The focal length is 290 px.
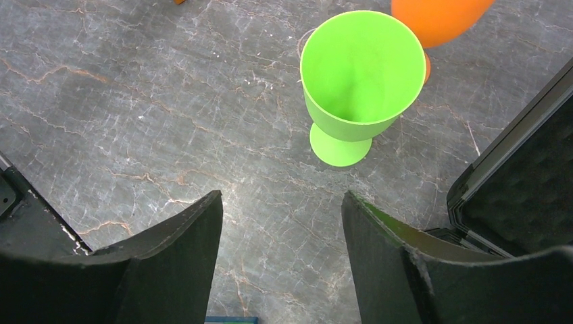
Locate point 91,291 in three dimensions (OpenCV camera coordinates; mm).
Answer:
(-34, 23, 51)

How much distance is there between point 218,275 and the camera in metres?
0.33

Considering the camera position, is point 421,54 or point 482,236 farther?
point 482,236

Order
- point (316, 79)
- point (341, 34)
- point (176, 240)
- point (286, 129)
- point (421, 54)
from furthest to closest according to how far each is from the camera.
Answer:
point (286, 129) → point (316, 79) → point (341, 34) → point (421, 54) → point (176, 240)

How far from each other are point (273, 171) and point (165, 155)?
0.14 m

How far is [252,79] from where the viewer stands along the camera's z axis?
382mm

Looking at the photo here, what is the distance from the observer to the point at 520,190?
0.25 meters

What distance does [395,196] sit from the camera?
33.3 cm

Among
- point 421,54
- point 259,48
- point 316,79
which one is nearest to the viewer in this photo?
point 421,54

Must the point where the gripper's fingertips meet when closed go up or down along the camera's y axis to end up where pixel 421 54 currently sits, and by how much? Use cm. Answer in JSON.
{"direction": "up", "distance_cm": 8.8}

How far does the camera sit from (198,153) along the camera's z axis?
368 mm

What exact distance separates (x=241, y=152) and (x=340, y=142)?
12.2 centimetres

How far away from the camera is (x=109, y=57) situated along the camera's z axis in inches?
16.22

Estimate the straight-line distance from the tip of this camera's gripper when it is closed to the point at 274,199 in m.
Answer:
0.20

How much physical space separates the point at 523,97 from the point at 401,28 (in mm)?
249

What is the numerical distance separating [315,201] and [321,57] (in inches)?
6.71

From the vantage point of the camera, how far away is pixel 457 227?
269mm

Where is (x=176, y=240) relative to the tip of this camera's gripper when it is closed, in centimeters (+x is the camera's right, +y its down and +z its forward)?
(-3.0, 0.6, -6.5)

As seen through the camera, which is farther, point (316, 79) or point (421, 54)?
point (316, 79)

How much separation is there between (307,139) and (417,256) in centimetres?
29.4

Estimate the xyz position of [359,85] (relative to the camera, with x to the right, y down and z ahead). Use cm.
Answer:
(7.0, -7.3, 27.5)

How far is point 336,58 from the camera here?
0.24m

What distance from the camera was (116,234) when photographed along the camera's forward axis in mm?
356

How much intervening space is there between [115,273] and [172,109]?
0.36m

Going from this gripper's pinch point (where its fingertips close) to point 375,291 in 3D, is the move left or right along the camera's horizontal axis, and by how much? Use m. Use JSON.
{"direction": "right", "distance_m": 0.031}

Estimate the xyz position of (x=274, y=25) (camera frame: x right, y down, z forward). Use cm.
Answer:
(-1.4, -18.7, 39.6)

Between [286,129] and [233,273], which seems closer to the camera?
[233,273]
